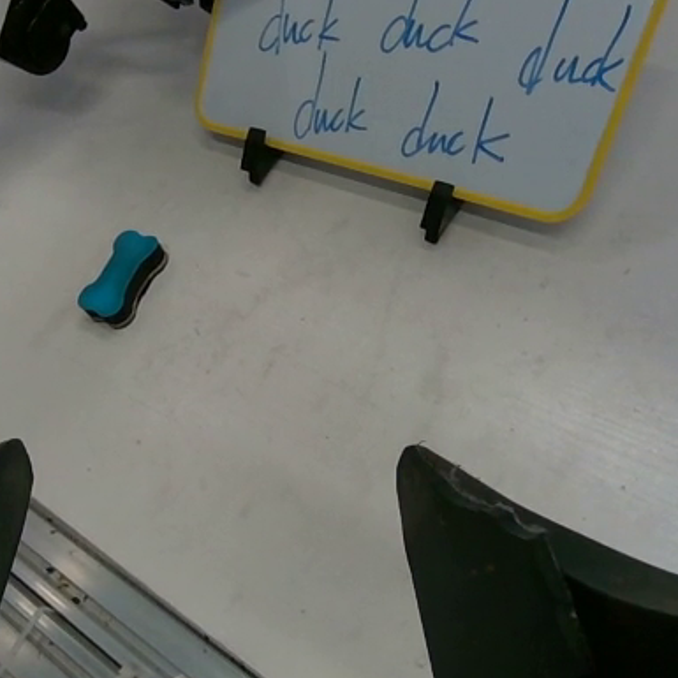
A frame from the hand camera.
Input: Which way, right or left in the image, would the blue writing at (404, 34) be shoved if the blue eraser at (110, 300) were pushed straight into it?
Output: right
Input: When the blue writing at (404, 34) is pulled away from the blue eraser at (110, 300), which side of the blue writing at (404, 34) goes last, right or left?
Output: left
